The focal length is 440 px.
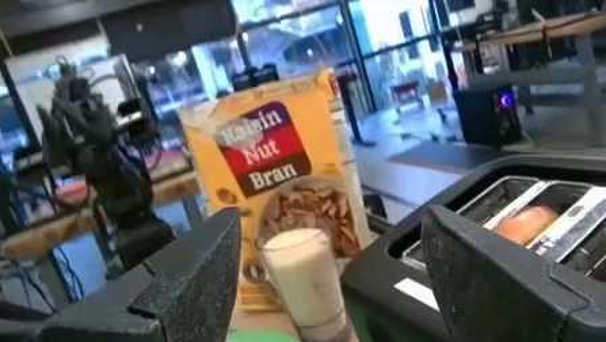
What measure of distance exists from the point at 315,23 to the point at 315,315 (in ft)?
15.313

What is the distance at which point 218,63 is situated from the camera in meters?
4.657

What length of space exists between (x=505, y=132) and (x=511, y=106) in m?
0.210

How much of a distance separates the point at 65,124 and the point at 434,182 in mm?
2815

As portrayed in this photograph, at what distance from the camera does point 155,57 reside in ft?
14.848

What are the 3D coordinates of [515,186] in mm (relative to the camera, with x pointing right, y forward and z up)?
(182, 377, -13)

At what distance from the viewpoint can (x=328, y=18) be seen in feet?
15.801

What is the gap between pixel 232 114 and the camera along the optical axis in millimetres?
518

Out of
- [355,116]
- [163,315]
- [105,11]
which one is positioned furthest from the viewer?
[355,116]

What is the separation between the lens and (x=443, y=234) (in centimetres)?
9.3

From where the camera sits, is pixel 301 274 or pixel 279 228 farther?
pixel 279 228

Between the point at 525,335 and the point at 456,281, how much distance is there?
0.022 m

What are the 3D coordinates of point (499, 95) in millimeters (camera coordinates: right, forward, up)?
(1562, 3471, 601)

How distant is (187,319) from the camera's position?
0.070 metres

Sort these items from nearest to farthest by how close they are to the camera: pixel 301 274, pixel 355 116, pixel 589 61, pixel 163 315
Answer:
1. pixel 163 315
2. pixel 301 274
3. pixel 589 61
4. pixel 355 116

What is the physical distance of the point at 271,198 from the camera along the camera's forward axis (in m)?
0.544

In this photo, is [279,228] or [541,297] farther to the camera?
[279,228]

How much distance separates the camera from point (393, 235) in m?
0.356

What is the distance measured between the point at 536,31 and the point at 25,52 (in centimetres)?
456.2

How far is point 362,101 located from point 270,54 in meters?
1.157

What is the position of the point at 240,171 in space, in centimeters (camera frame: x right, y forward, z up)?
(-7.5, 53.4, 0.0)

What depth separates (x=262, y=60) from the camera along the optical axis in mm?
4767

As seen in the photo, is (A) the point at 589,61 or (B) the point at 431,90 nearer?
(A) the point at 589,61
